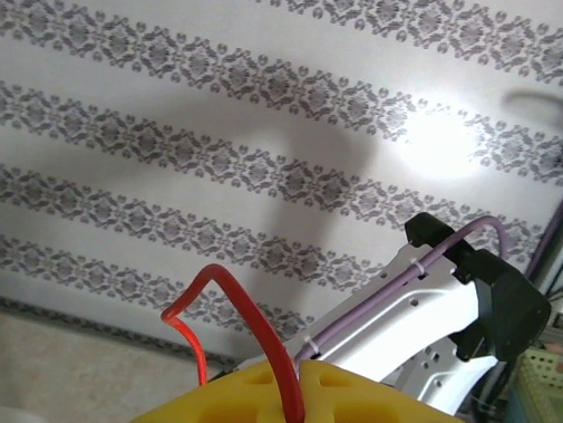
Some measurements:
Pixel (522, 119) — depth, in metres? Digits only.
0.62

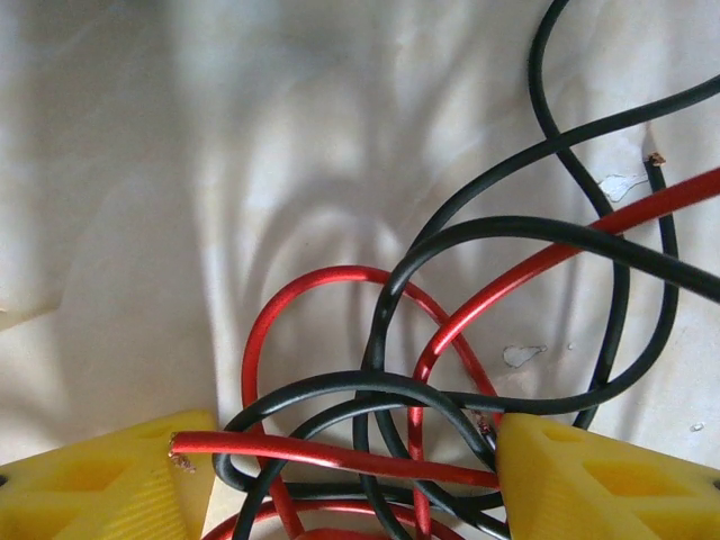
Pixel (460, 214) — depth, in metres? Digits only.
0.11

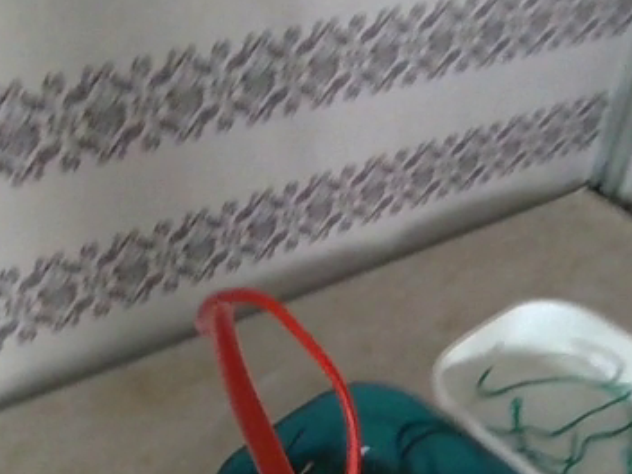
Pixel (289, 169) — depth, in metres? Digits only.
0.60

